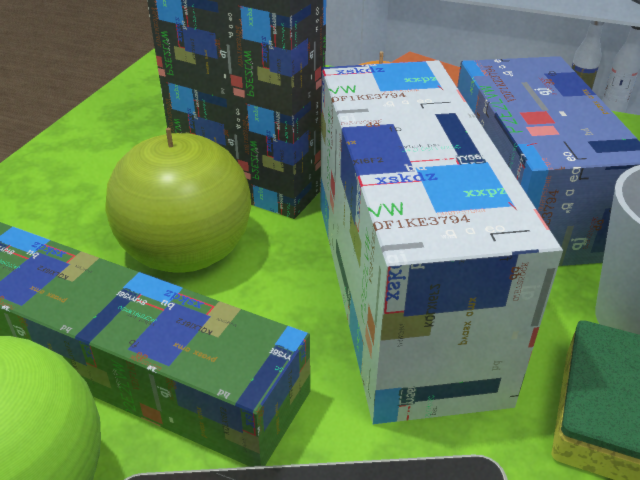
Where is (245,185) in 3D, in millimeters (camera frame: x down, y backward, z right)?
(-29, -361, -40)

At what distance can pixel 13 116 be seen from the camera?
220.9 centimetres

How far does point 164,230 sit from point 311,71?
12.1 cm

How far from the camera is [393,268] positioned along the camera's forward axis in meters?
0.24

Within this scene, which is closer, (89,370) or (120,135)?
(89,370)

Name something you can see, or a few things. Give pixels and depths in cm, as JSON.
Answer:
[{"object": "box", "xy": [554, 144], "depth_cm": 35.6}]

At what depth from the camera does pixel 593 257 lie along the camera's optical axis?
15.00 inches

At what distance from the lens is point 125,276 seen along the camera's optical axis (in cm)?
31.4

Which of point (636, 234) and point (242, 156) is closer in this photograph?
point (636, 234)

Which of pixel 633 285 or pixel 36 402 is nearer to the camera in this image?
pixel 36 402

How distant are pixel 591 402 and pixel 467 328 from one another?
0.212 ft

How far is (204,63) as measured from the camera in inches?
14.88

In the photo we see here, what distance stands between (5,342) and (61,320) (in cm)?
4.7

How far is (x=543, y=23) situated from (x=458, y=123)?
1.53m

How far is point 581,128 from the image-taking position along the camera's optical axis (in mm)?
369

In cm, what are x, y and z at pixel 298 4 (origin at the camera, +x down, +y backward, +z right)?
(-11.8, -33.8, -1.1)

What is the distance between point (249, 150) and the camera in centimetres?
40.0

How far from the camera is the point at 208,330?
28.8 cm
